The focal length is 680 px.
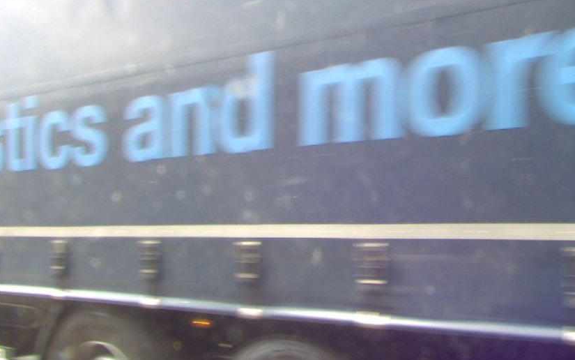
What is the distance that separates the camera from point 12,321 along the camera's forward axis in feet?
16.3

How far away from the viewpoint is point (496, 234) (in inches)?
81.5

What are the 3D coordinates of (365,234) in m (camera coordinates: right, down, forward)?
(0.28, 0.19, 2.43)

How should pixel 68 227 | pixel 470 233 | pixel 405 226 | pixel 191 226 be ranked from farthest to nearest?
pixel 68 227, pixel 191 226, pixel 405 226, pixel 470 233

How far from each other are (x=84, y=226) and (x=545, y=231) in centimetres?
249

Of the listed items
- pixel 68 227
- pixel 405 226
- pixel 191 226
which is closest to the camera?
pixel 405 226

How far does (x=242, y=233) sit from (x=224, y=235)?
0.39ft

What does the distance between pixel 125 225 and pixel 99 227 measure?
0.19 metres

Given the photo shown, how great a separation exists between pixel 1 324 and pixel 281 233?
11.8 feet

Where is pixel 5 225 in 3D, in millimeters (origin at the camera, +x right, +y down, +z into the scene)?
(-1546, 264, 4176)

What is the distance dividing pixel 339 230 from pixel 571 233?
87 cm

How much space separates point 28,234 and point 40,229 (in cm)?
13

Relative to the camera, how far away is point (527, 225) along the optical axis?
1.98 metres

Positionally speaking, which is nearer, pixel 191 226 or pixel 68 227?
pixel 191 226

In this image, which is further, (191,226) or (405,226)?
(191,226)

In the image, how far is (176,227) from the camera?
3.21 m

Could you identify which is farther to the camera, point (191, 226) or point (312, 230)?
point (191, 226)

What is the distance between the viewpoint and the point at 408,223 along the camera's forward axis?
7.75 feet

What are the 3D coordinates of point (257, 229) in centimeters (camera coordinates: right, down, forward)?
(-11, 20, 281)

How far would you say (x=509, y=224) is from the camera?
2049 millimetres

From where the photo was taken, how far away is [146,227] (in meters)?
3.35

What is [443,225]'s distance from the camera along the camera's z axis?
2202mm

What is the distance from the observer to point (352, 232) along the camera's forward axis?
2459mm
